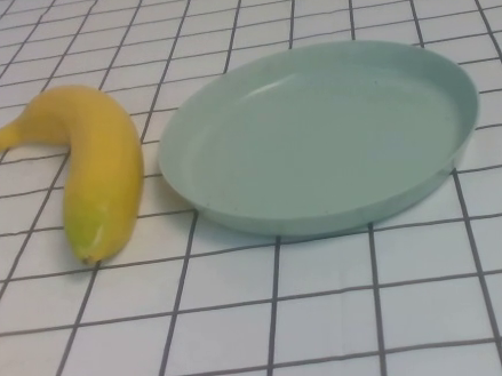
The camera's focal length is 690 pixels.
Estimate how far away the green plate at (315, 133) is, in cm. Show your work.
Physical span ≈ 17.4 cm
Edges: (163, 176), (480, 103)
Apparent span = √((480 - 163)² + (176 - 103)²) = 325 px
Distance from the camera = focal length · physical span / apparent span = 690 · 17.4 / 325 = 36.9 cm
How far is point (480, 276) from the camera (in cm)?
30.0
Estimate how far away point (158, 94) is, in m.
0.467
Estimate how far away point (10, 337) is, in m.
0.318
